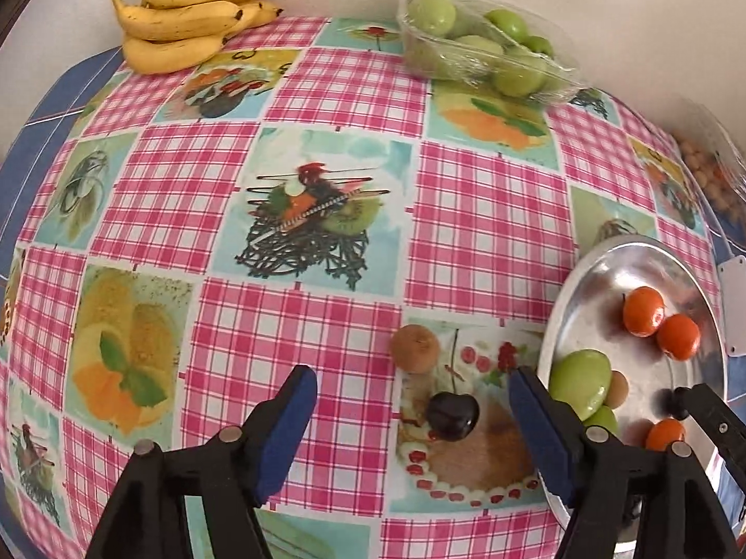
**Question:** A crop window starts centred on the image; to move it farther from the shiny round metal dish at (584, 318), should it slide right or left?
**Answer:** Left

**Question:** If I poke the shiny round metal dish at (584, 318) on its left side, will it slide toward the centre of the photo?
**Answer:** No

